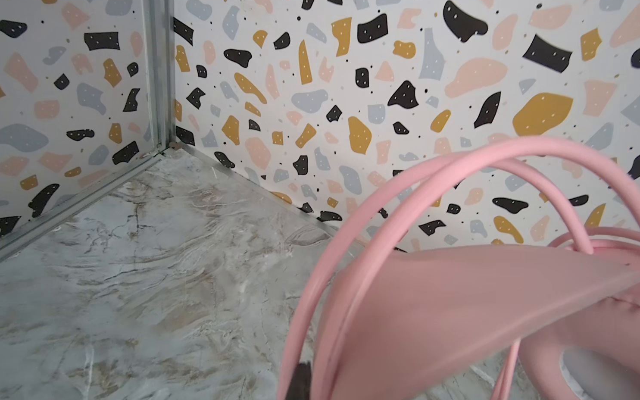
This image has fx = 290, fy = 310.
The real-world distance between the spot at <509, 16> and the spot at <382, 178> is approximately 26.4 cm.
In the depth comparison of the spot at <1, 38> and the spot at <382, 178>, the closer one is the spot at <1, 38>.
The range from the camera to the spot at <485, 102> is 41.0 cm.
The spot at <100, 199> and the spot at <445, 18> are 55.3 cm apart.
Of the spot at <509, 16> and the spot at <320, 59>, the one sitting further away is the spot at <320, 59>.
